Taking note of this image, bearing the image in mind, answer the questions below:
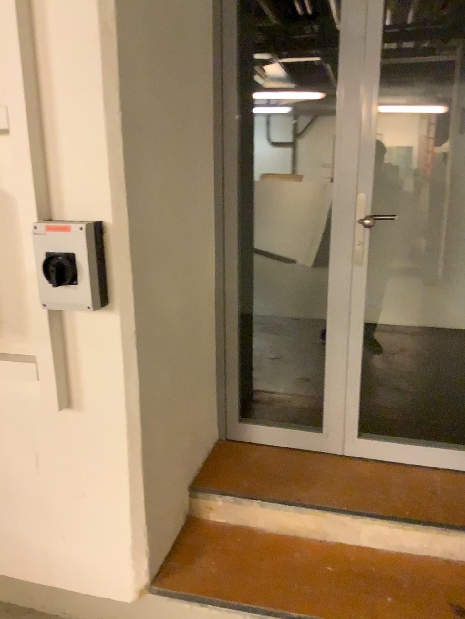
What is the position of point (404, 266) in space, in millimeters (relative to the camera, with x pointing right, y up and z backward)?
(1396, 297, -4145)

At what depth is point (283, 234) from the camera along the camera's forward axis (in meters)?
4.27

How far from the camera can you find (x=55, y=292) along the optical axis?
4.53 feet

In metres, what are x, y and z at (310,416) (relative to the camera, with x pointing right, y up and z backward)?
(0.41, -0.59, -2.66)

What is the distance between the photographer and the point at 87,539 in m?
1.72

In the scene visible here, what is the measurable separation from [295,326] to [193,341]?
215cm

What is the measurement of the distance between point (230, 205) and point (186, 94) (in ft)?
1.79

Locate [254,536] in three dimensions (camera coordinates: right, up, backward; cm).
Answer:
(9, -89, -195)

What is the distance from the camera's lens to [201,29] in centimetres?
189

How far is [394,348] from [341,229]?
6.84 feet

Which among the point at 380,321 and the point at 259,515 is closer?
the point at 259,515

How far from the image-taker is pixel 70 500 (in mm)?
1694

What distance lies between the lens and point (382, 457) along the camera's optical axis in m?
2.23

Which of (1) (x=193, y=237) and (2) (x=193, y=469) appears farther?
(2) (x=193, y=469)

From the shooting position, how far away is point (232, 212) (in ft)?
7.37

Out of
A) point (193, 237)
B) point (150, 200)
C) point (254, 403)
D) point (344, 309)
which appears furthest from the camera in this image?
point (254, 403)

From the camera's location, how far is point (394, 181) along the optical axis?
13.2 ft

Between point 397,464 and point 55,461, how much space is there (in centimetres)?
142

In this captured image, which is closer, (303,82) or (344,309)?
(344,309)

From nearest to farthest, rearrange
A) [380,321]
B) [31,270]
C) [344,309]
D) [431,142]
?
[31,270]
[344,309]
[431,142]
[380,321]

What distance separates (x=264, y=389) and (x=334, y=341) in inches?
36.9

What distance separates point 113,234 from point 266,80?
3095mm

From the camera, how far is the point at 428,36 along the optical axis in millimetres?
3707
